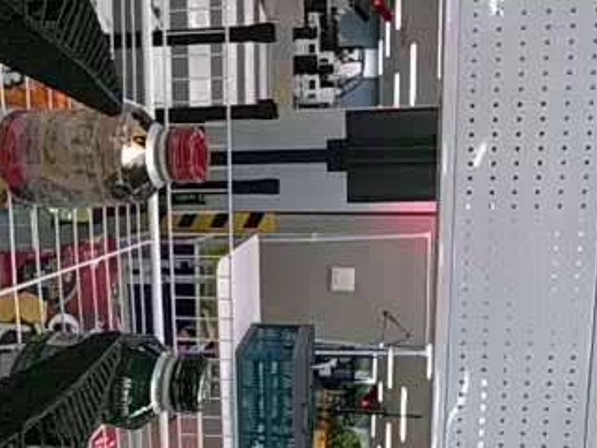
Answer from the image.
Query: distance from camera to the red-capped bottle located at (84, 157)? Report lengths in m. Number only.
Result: 0.243
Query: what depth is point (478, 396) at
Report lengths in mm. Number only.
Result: 482
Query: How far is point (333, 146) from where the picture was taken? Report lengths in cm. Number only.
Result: 138.1
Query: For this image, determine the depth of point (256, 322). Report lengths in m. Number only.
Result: 1.711
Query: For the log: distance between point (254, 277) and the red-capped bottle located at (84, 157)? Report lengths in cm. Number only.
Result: 142.9
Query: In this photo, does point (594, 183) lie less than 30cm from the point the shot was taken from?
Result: no
